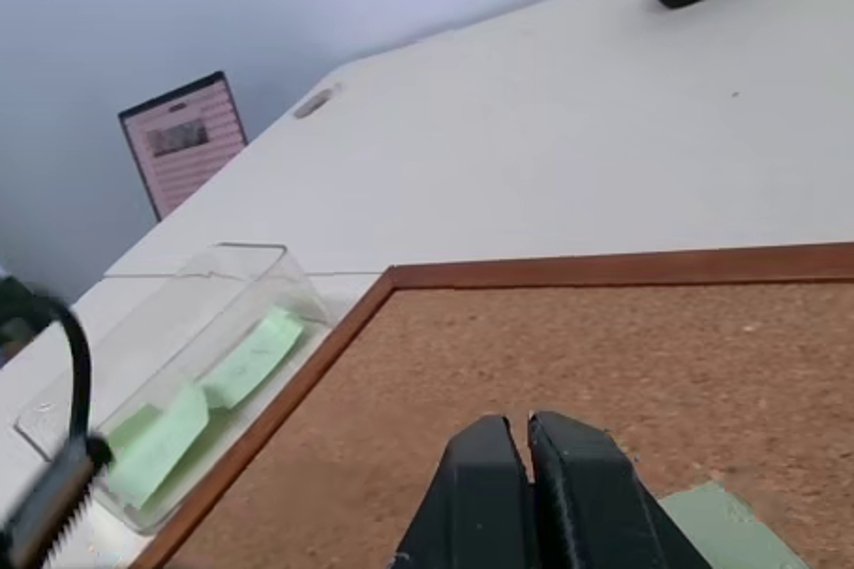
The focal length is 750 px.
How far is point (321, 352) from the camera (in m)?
0.355
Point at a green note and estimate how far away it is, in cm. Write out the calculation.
Pixel: (256, 357)
Endpoints: (208, 404), (296, 316)
Size in the image = √((296 - 208)² + (404 - 316)²) = 124 px
Actual size ≈ 6.3 cm
Distance = focal length · actual size / size in the image = 750 · 6.3 / 124 = 38.1 cm
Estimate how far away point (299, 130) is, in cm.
74.7
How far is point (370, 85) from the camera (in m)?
0.739
